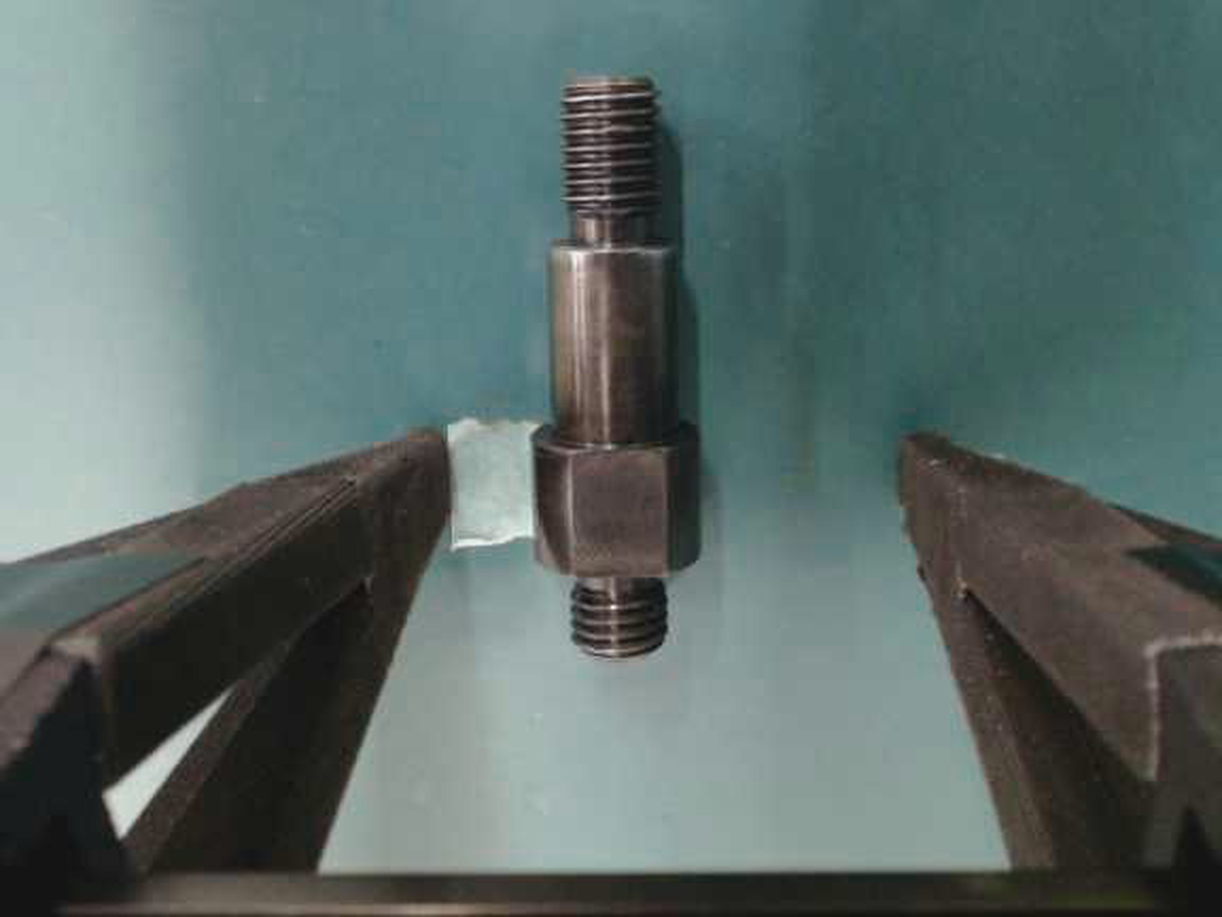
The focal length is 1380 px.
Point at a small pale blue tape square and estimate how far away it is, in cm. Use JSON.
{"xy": [493, 482], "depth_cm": 17.1}
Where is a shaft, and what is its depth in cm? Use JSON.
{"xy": [612, 451], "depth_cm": 15.8}
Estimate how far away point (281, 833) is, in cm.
12.3
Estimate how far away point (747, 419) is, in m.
0.171
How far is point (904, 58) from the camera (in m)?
0.159
